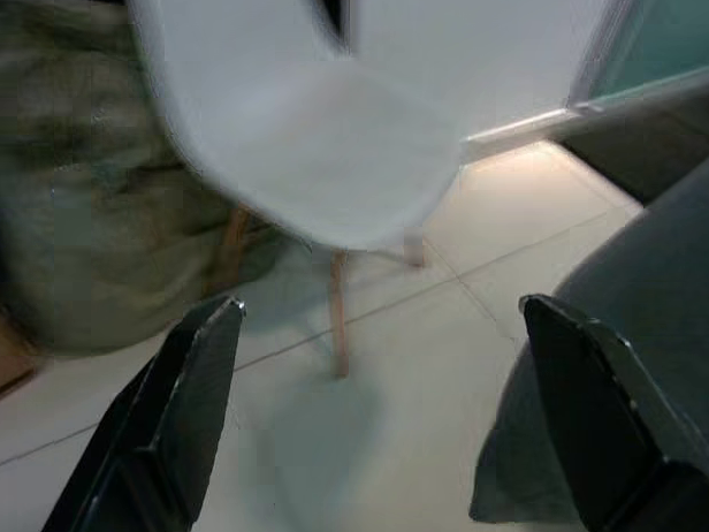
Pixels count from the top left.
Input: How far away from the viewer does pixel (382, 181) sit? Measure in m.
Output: 0.761 meters
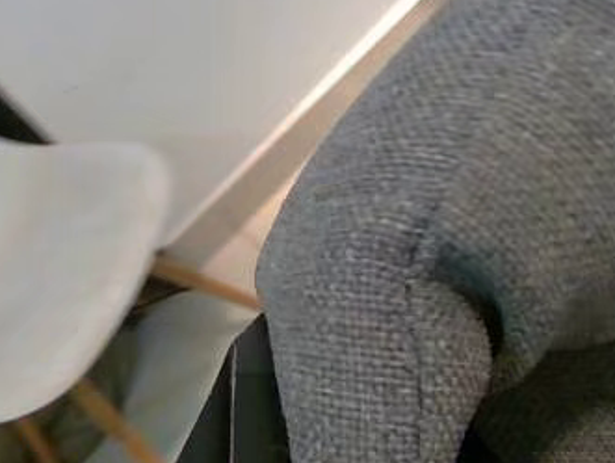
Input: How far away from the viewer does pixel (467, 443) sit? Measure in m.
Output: 0.075 meters
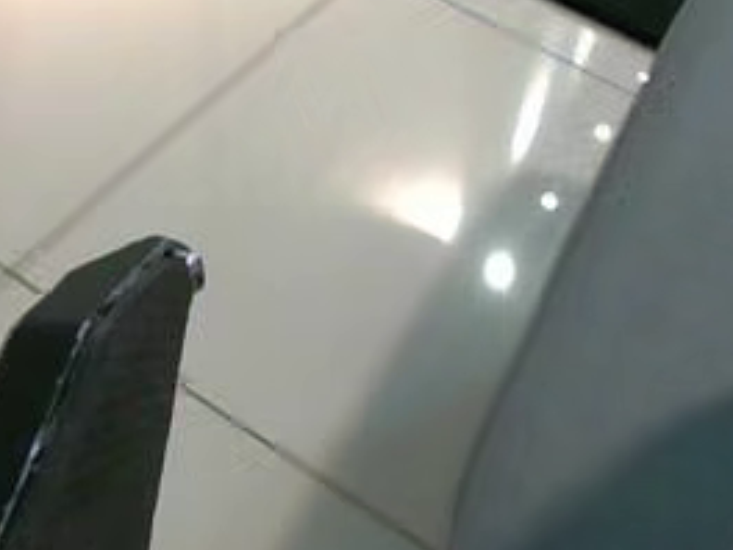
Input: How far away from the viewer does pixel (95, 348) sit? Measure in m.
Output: 0.088 meters
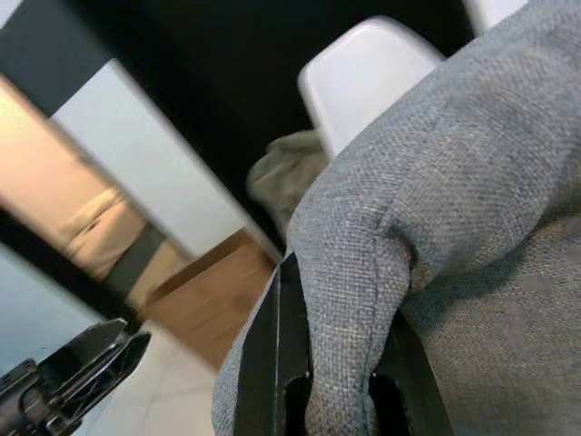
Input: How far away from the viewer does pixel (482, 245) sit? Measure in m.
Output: 0.074 meters
